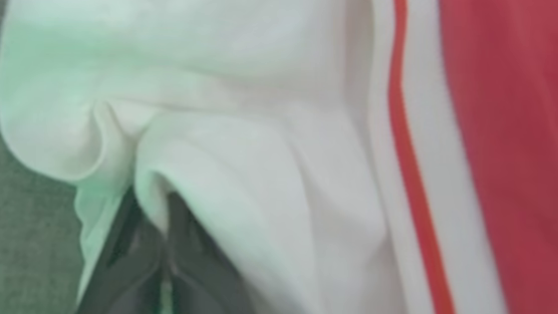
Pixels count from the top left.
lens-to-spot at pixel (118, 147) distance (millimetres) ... 83
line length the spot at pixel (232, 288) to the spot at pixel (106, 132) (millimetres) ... 34
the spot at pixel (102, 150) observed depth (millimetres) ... 81
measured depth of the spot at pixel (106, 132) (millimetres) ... 82
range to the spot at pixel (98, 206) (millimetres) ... 82
